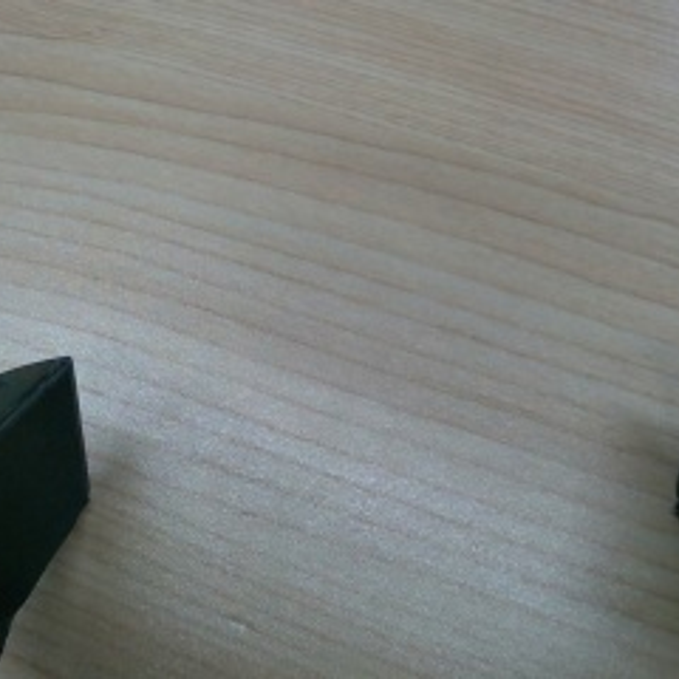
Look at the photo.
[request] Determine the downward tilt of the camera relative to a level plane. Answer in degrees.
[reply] 64
